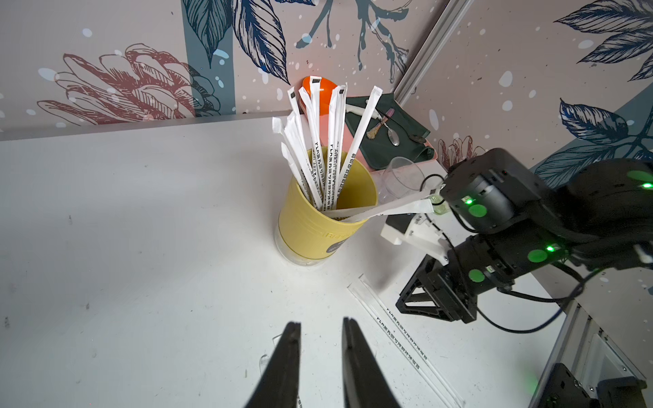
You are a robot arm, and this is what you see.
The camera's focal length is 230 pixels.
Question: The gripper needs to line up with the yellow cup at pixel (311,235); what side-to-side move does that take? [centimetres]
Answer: left: 1.4

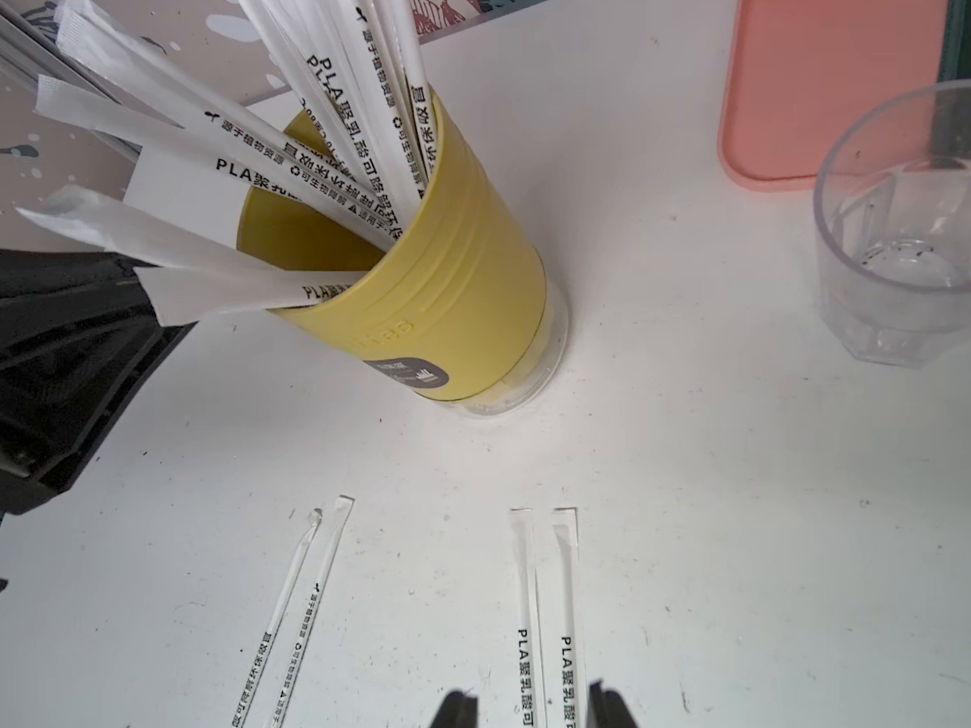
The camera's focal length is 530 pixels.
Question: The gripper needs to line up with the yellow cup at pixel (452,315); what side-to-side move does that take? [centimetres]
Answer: left: 3.5

